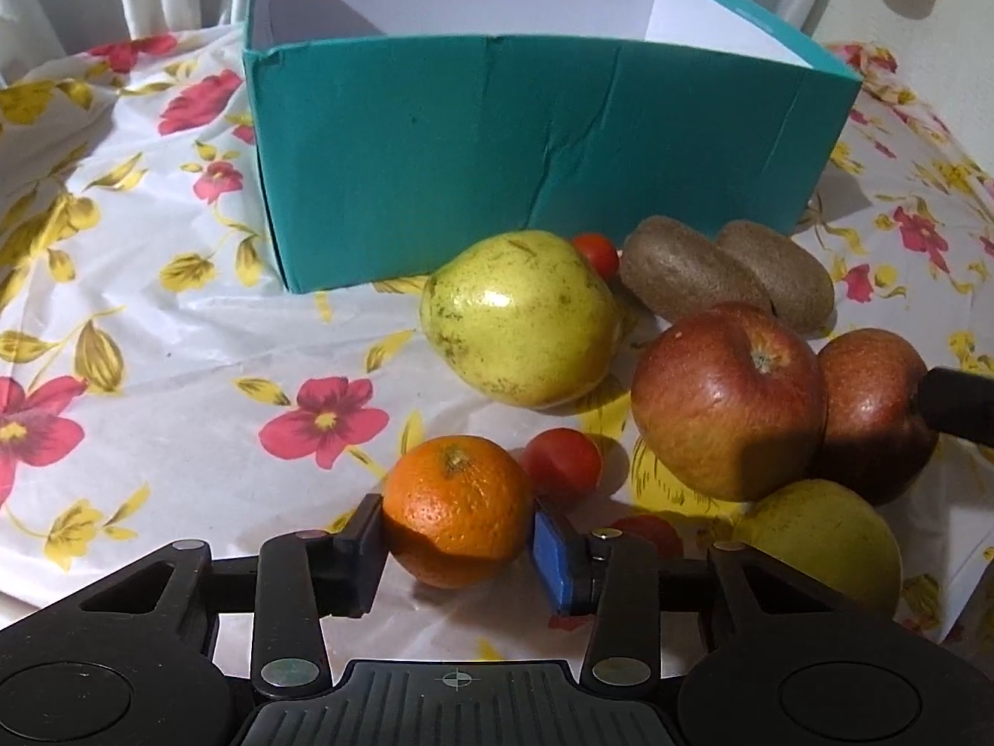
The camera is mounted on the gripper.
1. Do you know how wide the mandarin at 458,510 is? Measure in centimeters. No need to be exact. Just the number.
4
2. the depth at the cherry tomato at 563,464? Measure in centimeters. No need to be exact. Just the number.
17
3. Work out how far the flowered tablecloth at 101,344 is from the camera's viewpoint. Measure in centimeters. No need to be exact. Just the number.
21
